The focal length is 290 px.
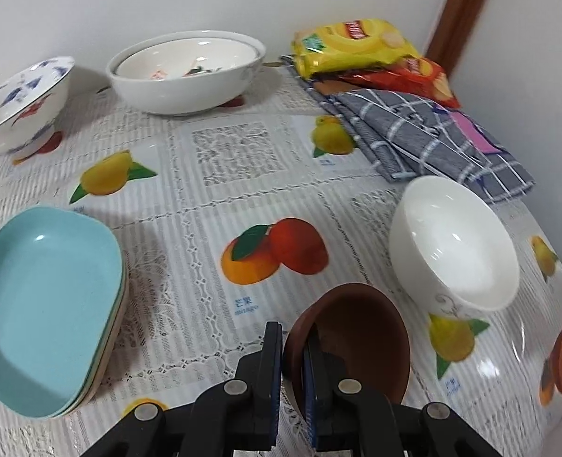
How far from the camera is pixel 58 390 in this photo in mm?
123

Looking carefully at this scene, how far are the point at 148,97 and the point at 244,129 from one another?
0.112 meters

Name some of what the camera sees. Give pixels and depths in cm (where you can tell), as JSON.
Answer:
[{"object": "dark brown bowl", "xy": [354, 335], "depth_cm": 12.7}, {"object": "fruit-print tablecloth", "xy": [210, 176], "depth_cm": 25.9}, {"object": "folded grey checked cloth", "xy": [425, 133], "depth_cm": 25.4}, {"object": "blue-patterned bowl", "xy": [17, 105]}, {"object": "plain white bowl", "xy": [453, 246], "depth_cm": 23.6}, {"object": "blue plates", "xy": [41, 307]}]

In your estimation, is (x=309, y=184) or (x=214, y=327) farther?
(x=309, y=184)

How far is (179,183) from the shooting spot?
9.84 inches

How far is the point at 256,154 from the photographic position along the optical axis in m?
0.285

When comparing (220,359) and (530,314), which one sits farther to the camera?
(530,314)

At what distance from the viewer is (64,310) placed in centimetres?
15.6

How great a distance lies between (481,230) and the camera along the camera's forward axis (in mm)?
217

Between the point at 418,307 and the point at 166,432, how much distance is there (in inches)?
8.31

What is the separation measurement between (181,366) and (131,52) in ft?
1.285

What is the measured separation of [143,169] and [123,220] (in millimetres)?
59

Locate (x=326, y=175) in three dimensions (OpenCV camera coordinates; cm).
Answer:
(4.5, -5.3, 28.1)

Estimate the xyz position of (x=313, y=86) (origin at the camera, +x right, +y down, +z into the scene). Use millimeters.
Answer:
(46, -210, 388)

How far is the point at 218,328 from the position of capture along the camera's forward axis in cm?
18.2

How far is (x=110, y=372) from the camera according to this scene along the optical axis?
150 mm

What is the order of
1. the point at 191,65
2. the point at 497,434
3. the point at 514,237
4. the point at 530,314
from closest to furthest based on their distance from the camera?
the point at 497,434
the point at 530,314
the point at 514,237
the point at 191,65

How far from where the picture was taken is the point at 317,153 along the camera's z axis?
0.302 metres
